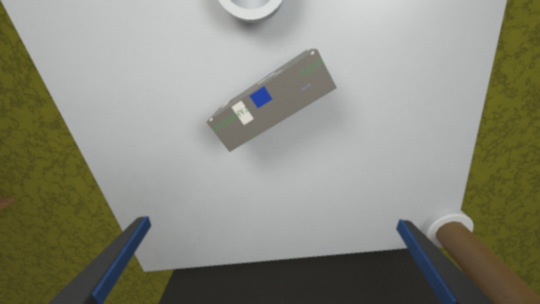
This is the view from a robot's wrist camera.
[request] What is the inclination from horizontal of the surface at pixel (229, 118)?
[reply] 0 degrees.
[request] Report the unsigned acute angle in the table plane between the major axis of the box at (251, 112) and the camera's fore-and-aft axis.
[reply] 54 degrees.
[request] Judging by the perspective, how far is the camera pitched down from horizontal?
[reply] 66 degrees.
